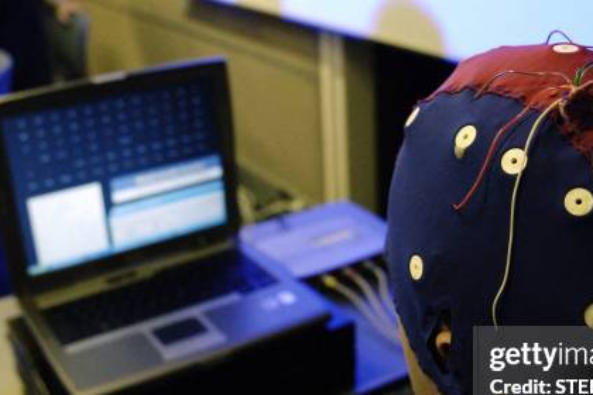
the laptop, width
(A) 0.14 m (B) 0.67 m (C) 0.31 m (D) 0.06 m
(C) 0.31 m
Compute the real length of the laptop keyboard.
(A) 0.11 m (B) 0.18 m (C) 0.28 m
(C) 0.28 m
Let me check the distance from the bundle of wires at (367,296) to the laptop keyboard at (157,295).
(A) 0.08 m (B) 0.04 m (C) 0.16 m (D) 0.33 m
(D) 0.33 m
